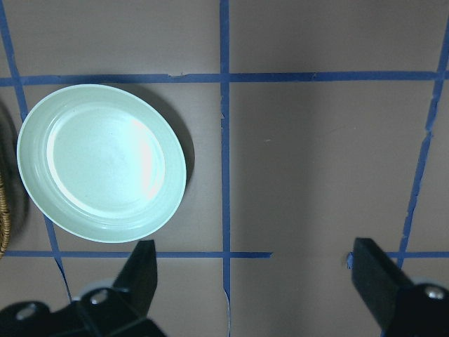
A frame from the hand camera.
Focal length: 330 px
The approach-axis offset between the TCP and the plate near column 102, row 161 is 24.0 cm.
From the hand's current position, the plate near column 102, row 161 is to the left.
